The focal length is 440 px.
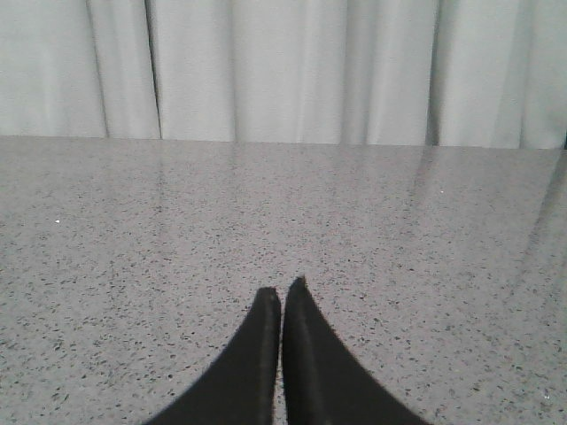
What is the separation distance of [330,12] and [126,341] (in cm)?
47.8

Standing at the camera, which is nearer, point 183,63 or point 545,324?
point 545,324

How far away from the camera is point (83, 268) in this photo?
0.30m

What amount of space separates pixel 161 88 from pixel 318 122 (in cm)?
22.0

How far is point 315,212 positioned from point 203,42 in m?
0.29

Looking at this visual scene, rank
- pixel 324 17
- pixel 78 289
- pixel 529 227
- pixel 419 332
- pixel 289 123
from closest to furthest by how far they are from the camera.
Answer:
pixel 419 332 → pixel 78 289 → pixel 529 227 → pixel 324 17 → pixel 289 123

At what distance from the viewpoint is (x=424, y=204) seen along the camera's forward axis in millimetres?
447

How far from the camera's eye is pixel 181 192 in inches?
17.43

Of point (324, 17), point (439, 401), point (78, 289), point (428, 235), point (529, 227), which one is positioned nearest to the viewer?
point (439, 401)

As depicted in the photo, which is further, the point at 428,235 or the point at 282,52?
the point at 282,52

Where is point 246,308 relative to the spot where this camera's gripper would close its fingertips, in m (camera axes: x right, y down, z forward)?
(-0.023, 0.037, 0.155)

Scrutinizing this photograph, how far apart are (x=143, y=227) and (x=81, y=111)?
0.952 feet

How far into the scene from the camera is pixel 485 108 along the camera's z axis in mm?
652

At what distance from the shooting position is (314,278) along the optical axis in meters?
0.31

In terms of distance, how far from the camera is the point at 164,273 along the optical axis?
0.30m

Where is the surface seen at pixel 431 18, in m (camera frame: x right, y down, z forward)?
(0.201, -0.241, 0.599)

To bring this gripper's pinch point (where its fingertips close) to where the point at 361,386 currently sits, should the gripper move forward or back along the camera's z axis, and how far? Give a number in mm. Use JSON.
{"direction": "back", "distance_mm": 45}

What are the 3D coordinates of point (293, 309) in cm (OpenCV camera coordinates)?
(0.2, 2.6, 9.9)

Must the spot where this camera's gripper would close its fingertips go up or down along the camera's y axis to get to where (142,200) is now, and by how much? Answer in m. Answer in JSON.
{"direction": "up", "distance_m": 0.028}

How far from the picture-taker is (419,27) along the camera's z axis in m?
0.60

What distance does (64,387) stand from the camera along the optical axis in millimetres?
209

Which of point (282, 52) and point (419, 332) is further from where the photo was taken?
point (282, 52)

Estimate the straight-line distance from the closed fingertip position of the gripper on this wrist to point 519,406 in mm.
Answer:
165

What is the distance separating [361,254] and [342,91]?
34.3cm

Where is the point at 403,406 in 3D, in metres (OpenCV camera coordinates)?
(0.018, 0.032, 0.067)

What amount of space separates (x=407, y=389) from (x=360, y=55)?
0.50 meters

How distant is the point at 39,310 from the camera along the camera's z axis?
0.855 feet
